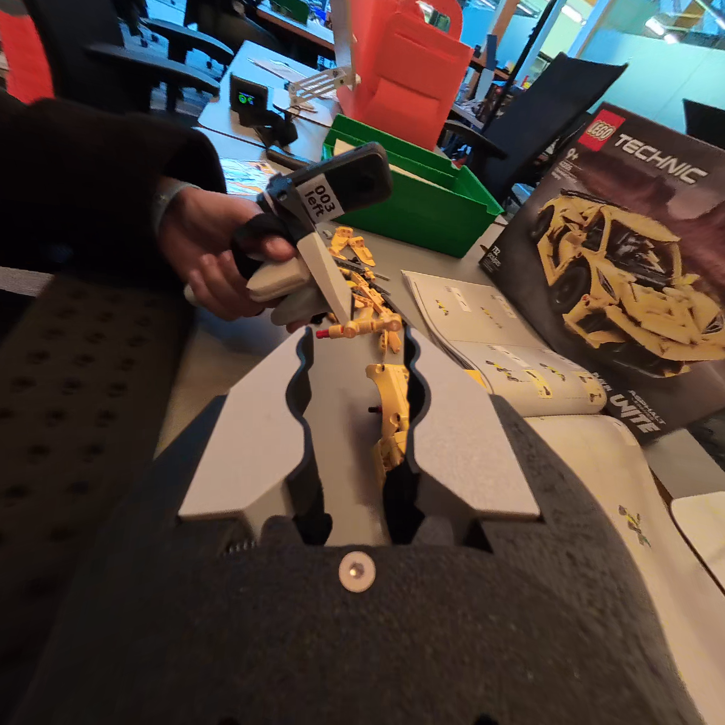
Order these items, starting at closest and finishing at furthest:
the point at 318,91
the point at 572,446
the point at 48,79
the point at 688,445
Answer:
the point at 572,446
the point at 688,445
the point at 318,91
the point at 48,79

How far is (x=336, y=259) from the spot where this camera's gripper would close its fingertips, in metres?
0.287

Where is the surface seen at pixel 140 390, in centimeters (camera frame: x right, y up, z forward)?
(-14.9, -1.9, 20.4)

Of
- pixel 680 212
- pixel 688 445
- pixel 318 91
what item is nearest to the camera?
pixel 680 212

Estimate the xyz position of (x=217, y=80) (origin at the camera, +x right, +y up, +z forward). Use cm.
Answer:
(-130.2, 253.8, 273.5)

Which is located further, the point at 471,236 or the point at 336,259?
the point at 471,236

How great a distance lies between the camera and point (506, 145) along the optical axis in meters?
1.191

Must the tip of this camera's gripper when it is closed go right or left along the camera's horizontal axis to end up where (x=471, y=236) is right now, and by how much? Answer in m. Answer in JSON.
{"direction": "right", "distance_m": 0.195}

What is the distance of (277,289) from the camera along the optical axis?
0.631ft

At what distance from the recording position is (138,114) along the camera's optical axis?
23.2 centimetres

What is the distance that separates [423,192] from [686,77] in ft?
16.504

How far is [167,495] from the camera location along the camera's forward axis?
0.065 m

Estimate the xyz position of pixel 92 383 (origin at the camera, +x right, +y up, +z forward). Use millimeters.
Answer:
(-173, -13, 195)

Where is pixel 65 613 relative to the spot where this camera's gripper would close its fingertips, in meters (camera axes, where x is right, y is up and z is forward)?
(-0.047, -0.055, -0.104)

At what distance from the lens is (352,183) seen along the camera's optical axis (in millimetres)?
260

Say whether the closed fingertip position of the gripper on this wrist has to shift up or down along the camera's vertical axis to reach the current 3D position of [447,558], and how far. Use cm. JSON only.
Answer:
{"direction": "down", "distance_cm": 4.8}

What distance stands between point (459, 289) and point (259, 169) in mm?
403

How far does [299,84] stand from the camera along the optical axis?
2.918ft

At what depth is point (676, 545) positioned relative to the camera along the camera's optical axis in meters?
0.299

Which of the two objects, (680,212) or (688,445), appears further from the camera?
(688,445)

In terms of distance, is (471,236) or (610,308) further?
(471,236)

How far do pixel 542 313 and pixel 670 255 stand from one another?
0.154 metres

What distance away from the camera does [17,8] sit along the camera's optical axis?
132.8cm

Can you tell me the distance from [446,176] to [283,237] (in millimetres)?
585

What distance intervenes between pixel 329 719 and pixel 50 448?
0.211m

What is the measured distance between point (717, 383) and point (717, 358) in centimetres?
2.6

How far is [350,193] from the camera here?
267 mm
